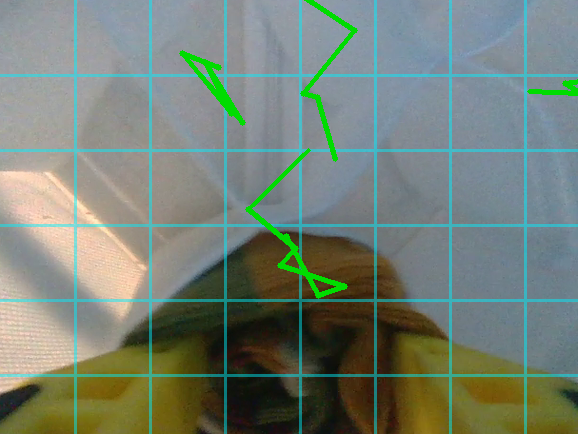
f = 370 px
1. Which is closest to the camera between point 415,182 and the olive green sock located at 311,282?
olive green sock located at 311,282
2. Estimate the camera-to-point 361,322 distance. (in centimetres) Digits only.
9.1
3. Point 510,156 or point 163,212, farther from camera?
point 510,156
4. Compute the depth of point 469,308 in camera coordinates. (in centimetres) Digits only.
20.9
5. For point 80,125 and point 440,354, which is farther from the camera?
point 80,125
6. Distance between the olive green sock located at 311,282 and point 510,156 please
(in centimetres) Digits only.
16.4
